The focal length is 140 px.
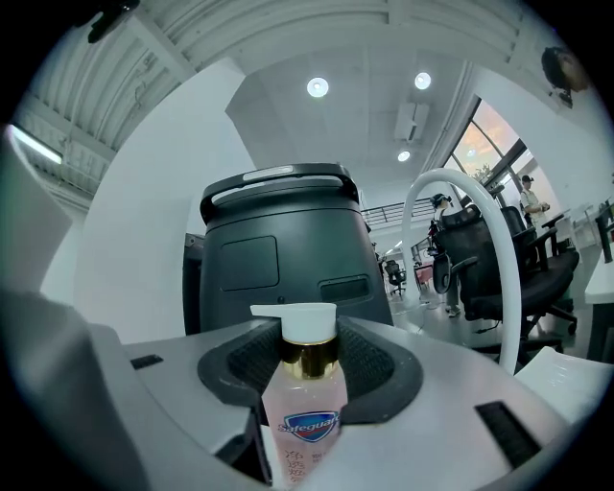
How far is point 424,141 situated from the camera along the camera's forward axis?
3.718 metres

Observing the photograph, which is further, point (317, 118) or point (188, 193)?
point (317, 118)

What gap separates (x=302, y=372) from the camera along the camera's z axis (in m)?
0.081

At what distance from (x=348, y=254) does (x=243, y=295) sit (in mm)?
272

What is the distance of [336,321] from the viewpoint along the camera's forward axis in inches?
3.49

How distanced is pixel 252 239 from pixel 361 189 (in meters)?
6.354

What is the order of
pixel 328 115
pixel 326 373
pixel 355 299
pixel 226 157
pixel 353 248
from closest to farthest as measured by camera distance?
pixel 326 373 < pixel 355 299 < pixel 353 248 < pixel 226 157 < pixel 328 115

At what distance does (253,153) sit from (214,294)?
4940 millimetres

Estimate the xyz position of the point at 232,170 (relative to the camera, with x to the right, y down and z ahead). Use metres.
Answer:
(-1.303, -1.283, 2.112)

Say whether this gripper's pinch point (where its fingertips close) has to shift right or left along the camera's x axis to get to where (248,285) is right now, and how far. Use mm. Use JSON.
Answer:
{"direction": "left", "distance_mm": 136}

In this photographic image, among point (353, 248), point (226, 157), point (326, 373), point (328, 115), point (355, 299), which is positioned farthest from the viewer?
point (328, 115)

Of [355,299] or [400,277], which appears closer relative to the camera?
[355,299]

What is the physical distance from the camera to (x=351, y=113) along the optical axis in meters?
3.361

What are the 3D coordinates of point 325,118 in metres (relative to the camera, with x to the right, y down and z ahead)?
(0.465, -3.768, 3.441)

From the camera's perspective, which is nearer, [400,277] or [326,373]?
[326,373]

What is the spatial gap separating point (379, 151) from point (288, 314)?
20.314 ft

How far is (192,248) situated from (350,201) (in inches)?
28.79

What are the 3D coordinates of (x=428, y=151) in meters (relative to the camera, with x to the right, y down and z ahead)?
(4.532, -3.611, 4.032)

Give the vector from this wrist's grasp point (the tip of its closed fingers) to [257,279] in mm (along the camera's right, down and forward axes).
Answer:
(-115, 25, 215)

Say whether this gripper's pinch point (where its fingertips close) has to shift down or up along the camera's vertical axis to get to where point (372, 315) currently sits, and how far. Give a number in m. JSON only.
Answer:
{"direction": "down", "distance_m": 0.109}

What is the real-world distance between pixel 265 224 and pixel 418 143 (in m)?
6.520

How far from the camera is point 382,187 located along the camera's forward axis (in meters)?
5.486

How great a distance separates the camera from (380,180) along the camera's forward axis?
5379 mm

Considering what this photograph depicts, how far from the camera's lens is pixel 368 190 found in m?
5.681

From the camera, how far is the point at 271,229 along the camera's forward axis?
0.357 m

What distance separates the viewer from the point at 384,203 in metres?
5.518

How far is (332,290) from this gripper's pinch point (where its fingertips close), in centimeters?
22.3
